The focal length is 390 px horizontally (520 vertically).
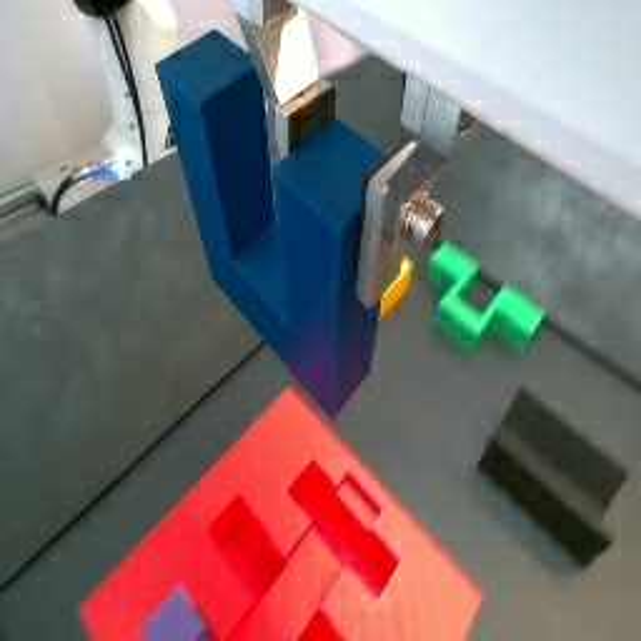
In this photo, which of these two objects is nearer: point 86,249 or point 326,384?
point 326,384

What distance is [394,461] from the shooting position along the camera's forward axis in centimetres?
44.2

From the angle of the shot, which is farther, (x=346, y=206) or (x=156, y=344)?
(x=156, y=344)

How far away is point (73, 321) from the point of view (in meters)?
0.393

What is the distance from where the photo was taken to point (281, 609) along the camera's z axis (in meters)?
0.319

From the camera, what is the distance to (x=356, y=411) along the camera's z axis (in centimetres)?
47.5

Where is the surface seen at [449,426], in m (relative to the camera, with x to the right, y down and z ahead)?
(0.164, 0.093, 0.469)

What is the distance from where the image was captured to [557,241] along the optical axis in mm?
567

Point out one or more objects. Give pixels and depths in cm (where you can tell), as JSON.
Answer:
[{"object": "fixture", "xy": [552, 471]}, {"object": "board", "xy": [216, 514], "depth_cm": 34.7}, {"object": "green block", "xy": [466, 319], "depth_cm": 52.3}]

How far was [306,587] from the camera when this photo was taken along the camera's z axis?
329 mm

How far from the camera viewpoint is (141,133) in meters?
0.562

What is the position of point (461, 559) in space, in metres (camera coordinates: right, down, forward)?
(0.149, 0.177, 0.388)

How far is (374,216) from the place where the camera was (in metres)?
0.118

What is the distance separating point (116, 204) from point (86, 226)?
0.118ft

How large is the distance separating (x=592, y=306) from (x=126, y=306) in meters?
0.601

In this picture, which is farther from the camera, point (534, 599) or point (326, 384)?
point (534, 599)

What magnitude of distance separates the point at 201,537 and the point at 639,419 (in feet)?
1.735

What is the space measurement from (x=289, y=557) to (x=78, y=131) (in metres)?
0.730
